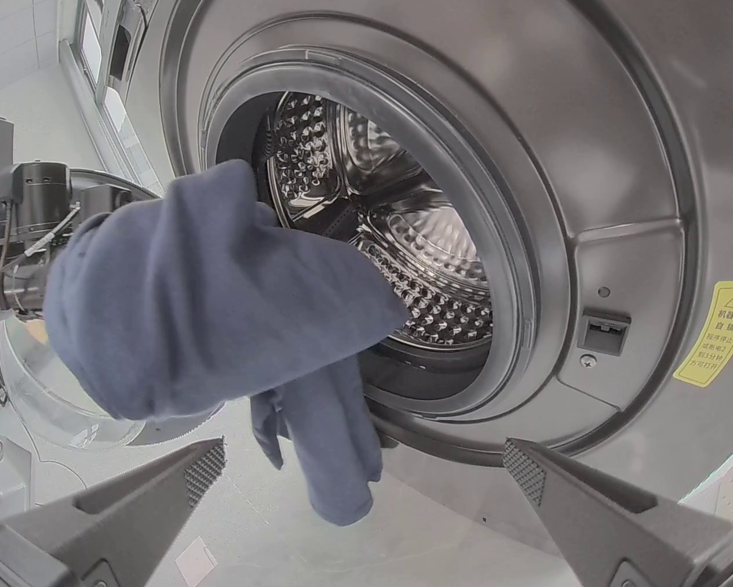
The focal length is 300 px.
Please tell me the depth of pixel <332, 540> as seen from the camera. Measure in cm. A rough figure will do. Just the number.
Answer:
44
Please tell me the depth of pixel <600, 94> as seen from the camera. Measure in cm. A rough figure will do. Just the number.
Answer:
7
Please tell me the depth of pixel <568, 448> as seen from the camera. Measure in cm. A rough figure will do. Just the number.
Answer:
17
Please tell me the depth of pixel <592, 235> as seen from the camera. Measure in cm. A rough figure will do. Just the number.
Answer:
10
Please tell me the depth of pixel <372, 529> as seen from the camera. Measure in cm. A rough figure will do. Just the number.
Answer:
45
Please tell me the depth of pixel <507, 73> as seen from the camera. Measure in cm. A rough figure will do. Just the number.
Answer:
8
